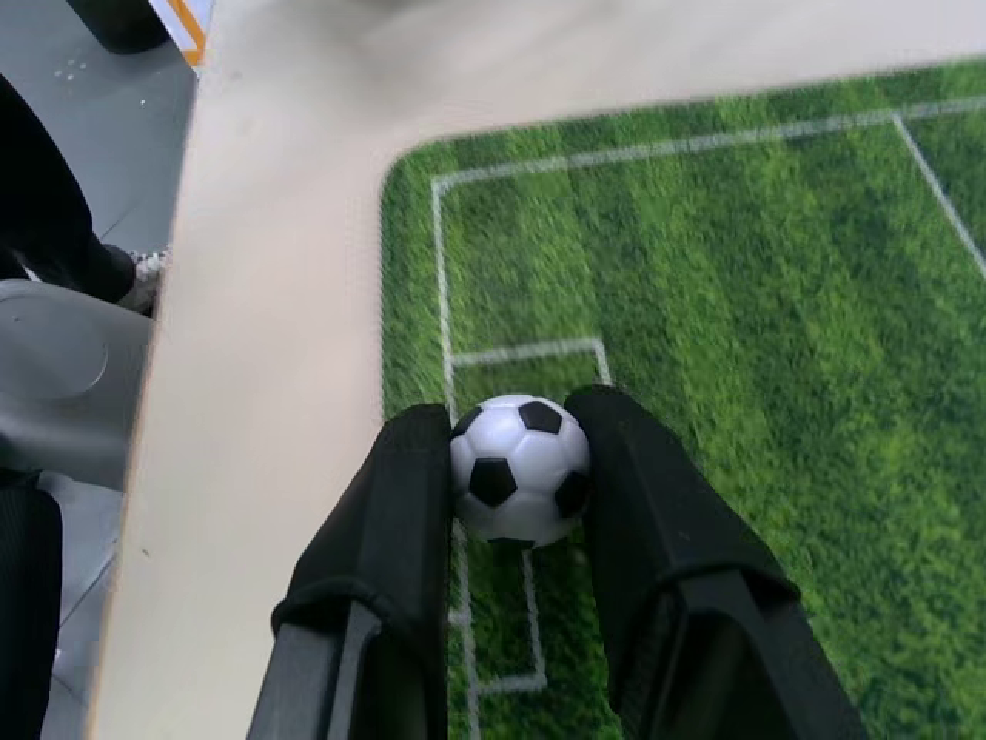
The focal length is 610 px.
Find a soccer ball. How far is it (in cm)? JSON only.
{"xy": [521, 467], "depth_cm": 8.2}
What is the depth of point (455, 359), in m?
0.12
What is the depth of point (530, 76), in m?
0.16
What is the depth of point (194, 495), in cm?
11.7
